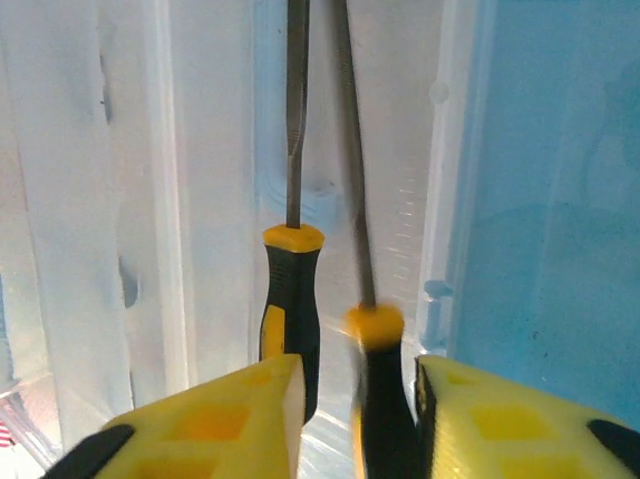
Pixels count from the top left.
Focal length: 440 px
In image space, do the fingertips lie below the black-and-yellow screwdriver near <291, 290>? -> Yes.
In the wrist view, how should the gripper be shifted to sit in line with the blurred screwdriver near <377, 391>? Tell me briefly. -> I'd say 0.004 m right and 0.008 m down.
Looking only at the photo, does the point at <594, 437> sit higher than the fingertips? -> No.
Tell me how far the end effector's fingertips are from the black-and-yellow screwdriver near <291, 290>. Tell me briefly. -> Roughly 0.036 m.
